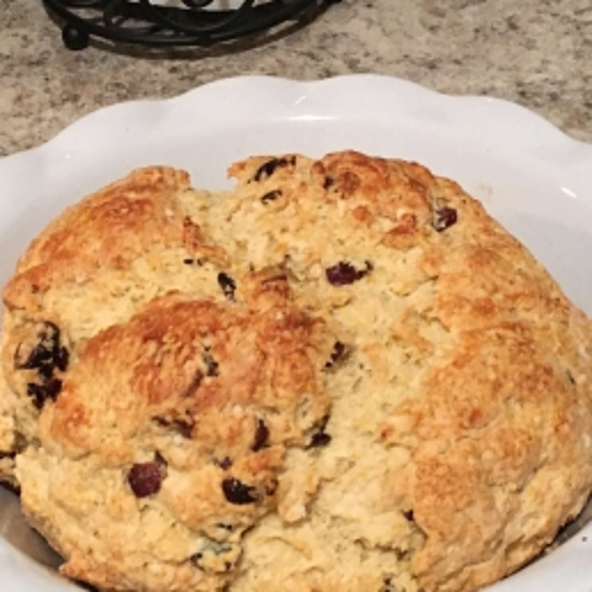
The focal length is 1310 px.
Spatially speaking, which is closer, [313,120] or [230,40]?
[313,120]

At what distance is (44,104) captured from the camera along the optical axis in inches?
36.5

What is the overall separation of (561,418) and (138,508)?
18 cm

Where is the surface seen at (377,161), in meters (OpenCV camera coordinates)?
(0.04, -0.07, 0.64)

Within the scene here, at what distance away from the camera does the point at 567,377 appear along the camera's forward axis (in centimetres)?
57

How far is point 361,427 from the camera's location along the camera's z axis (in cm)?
54

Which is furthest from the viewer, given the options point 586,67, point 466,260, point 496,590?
point 586,67

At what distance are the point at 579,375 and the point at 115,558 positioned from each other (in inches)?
8.4

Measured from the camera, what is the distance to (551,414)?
547 millimetres

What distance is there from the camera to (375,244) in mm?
604

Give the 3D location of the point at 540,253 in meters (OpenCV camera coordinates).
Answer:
(0.12, -0.02, 0.67)

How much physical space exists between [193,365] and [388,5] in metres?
0.53

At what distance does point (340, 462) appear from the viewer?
1.77 feet

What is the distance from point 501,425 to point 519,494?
3 cm

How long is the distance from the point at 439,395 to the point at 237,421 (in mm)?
83

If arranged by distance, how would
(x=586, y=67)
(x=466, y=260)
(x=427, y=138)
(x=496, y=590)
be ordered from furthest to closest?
(x=586, y=67), (x=427, y=138), (x=466, y=260), (x=496, y=590)

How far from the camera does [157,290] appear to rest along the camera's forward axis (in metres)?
0.59

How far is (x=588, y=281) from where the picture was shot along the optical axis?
2.13 ft

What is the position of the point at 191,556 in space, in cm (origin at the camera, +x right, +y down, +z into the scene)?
(-4, 10, 52)

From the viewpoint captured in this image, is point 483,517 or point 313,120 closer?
point 483,517

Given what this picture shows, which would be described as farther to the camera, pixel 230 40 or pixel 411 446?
pixel 230 40

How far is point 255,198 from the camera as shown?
2.08 ft

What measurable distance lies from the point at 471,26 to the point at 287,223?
1.33 ft
